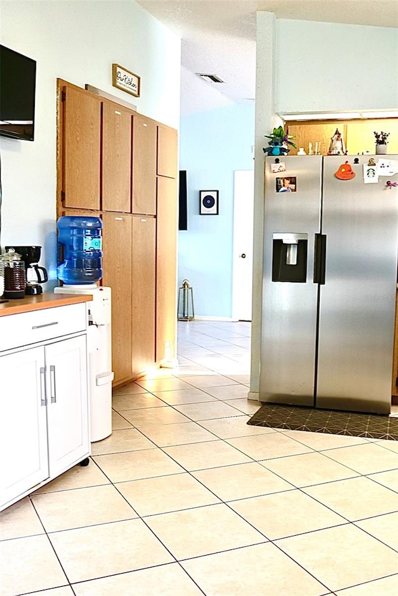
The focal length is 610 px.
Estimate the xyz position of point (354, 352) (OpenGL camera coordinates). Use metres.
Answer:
(1.11, -0.39, -4.38)

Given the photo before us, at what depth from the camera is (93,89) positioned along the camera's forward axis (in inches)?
168

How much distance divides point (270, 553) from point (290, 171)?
277 centimetres

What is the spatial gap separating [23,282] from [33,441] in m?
0.78

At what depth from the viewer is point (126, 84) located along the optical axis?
186 inches

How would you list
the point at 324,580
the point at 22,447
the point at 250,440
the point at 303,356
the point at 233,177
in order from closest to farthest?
the point at 324,580 → the point at 22,447 → the point at 250,440 → the point at 303,356 → the point at 233,177

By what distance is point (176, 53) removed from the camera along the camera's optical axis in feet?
18.6

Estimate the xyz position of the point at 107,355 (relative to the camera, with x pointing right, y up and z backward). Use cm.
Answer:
(-57, -36, -385)

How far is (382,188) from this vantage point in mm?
4254

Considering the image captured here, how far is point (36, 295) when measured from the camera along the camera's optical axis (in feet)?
10.7

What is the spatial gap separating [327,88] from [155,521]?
134 inches

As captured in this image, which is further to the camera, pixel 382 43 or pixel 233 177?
pixel 233 177

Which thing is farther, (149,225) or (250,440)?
(149,225)

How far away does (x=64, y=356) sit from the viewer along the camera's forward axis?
10.0ft

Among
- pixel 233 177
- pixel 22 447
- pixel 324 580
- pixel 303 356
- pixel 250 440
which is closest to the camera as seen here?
pixel 324 580

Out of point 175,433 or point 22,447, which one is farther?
point 175,433

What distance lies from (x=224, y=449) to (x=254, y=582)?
4.56 ft

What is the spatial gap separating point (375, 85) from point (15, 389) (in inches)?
135

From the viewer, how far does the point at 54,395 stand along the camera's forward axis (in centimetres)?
296

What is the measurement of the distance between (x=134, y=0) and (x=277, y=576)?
4232 millimetres

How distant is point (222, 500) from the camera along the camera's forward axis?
9.51 ft

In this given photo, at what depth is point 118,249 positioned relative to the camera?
15.2ft

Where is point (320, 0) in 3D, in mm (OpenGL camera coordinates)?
(820, 2008, -4148)
